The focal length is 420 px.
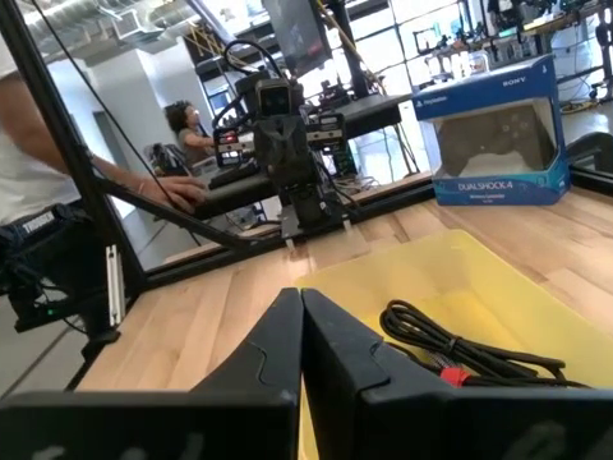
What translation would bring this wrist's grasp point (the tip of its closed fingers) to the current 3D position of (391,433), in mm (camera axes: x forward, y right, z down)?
(-57, 12, 6)

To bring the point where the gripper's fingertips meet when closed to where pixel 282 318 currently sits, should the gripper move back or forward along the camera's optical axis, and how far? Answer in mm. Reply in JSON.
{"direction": "back", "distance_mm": 25}

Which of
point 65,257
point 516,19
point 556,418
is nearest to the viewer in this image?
point 556,418

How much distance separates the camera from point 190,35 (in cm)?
483.8

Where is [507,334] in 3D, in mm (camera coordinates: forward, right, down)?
(381, 175, 91)

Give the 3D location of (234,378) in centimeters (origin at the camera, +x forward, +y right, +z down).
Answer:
(6.0, -1.1, 2.2)

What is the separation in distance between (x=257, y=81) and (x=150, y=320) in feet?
1.343

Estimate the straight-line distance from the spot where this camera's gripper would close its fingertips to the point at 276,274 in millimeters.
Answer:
557

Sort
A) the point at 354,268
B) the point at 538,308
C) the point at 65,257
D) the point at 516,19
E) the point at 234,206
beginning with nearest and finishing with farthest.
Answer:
the point at 538,308, the point at 354,268, the point at 65,257, the point at 234,206, the point at 516,19

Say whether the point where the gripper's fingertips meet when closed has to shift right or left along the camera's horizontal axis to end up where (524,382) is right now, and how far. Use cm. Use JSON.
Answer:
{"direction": "right", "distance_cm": 14.8}

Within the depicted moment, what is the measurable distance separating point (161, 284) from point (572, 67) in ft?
17.861

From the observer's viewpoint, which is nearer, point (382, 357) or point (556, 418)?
point (556, 418)

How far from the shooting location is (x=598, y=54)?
4628 mm

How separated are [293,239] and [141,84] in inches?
194.45

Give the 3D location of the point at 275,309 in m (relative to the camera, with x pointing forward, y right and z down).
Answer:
(0.090, -0.007, 0.017)

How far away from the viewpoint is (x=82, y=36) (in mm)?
4549

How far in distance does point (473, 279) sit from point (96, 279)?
733mm

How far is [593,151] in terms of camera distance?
2.129 feet

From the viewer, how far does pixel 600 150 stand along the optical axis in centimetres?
64.9

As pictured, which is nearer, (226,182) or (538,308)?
(538,308)

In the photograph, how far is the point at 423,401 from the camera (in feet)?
0.151

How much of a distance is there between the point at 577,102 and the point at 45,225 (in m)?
5.150

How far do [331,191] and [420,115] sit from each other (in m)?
0.209

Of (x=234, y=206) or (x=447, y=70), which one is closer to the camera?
(x=234, y=206)

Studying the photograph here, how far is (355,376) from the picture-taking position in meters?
0.065

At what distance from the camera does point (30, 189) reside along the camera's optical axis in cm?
84.9

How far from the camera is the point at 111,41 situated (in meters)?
4.662
